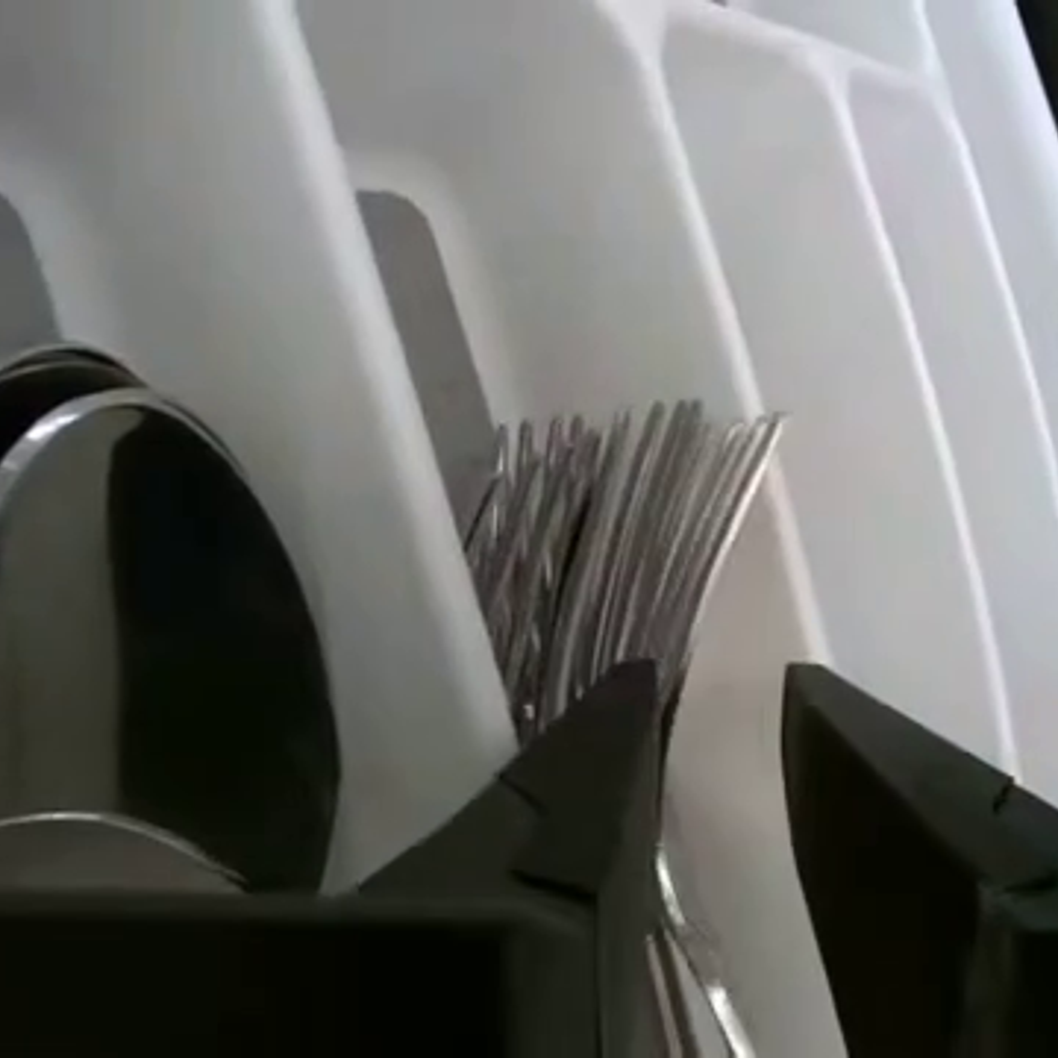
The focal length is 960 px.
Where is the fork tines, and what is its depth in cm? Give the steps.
Pixel: (609, 530)
Opposite edges: (477, 511), (705, 599)
Apparent size = sqrt((705 - 477)^2 + (599 - 511)^2) = 244 px
Physical size: about 3.6 cm
Depth = focal length * physical size / apparent size = 960 * 3.6 / 244 = 14.2 cm
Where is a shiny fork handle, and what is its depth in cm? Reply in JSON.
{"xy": [677, 927], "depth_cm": 14.0}
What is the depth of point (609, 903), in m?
0.06
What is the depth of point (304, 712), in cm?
10.7
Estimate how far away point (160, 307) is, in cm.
11.1
